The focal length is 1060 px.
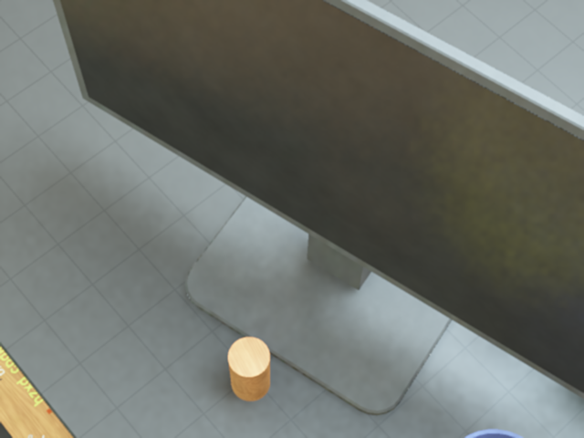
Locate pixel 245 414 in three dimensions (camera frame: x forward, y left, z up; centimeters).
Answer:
(90.3, 3.9, -16.7)

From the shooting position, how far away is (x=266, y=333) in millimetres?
924

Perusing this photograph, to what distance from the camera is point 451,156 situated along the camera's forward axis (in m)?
0.653

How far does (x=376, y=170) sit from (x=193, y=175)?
0.317 metres

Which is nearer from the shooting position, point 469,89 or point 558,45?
point 469,89

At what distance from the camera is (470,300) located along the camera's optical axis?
0.801 meters

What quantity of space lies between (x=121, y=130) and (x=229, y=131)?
242 mm

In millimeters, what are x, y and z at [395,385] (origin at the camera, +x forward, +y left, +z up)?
(905, -88, -142)

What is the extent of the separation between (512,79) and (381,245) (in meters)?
0.268

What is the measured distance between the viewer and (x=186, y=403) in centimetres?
90.6

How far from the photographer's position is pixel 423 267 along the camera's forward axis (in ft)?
2.633

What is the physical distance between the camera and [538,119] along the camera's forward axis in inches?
22.47

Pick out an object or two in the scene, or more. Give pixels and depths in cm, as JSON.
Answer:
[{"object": "monitor", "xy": [358, 177], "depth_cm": 74.8}]

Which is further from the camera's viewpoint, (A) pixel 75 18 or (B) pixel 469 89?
(A) pixel 75 18

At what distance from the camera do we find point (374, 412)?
89.6cm

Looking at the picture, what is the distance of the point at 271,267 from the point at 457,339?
17.7 cm

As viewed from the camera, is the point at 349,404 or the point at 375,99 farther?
the point at 349,404

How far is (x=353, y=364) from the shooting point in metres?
0.913
